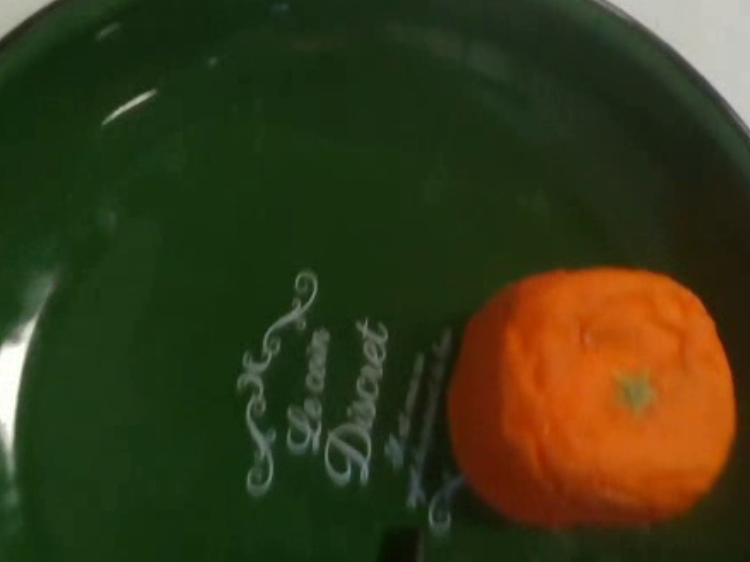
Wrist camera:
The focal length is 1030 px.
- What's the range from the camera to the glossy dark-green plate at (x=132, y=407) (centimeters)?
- Looks like 24.2cm.
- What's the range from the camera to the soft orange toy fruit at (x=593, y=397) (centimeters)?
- Looks like 21.2cm.
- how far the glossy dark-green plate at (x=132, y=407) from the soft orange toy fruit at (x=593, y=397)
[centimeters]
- The distance is about 10.8cm.
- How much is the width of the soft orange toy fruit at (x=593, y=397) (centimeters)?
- Roughly 6.4cm.
